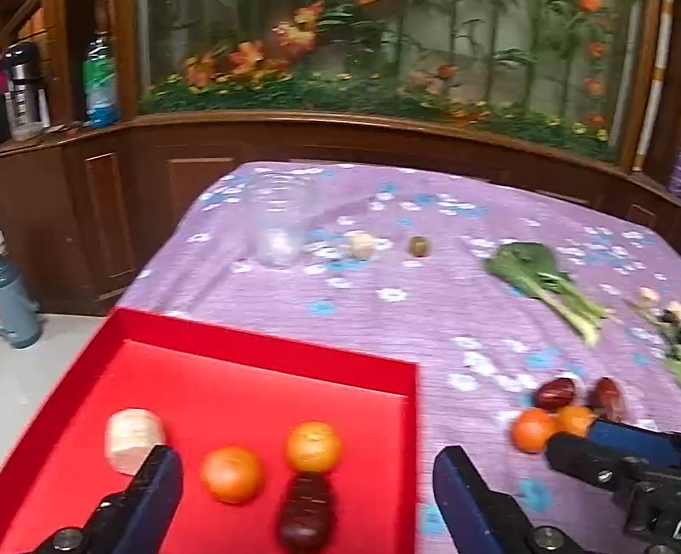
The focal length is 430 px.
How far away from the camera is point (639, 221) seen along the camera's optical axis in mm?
1362

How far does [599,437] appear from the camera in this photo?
0.19 meters

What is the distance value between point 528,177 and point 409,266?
111.5 cm

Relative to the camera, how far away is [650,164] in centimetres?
138.5

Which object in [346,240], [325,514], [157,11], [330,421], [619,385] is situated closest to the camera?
[325,514]

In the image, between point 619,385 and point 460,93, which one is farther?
point 460,93

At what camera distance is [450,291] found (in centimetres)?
44.1

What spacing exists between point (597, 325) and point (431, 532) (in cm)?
31.0

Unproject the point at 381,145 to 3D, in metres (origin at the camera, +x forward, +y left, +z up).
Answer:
(1.325, -0.136, 0.427)

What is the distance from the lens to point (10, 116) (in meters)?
1.18

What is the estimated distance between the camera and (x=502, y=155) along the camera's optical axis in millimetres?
1327

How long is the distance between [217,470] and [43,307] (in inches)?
67.66

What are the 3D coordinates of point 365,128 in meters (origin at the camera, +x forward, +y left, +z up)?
(1.294, -0.083, 0.475)

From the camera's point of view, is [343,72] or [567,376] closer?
[567,376]

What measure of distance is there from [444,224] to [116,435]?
19.56 inches

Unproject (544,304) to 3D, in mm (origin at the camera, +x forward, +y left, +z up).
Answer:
(432, -227, -25)

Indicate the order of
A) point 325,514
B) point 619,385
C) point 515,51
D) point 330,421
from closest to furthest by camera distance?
point 325,514
point 330,421
point 619,385
point 515,51

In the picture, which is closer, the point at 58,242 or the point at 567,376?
the point at 567,376

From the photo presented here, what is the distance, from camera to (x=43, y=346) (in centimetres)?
131.9

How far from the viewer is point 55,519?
0.573ft

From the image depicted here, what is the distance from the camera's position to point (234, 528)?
0.655 ft

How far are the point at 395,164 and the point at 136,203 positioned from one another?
0.93m

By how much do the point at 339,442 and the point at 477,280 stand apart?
11.15 inches
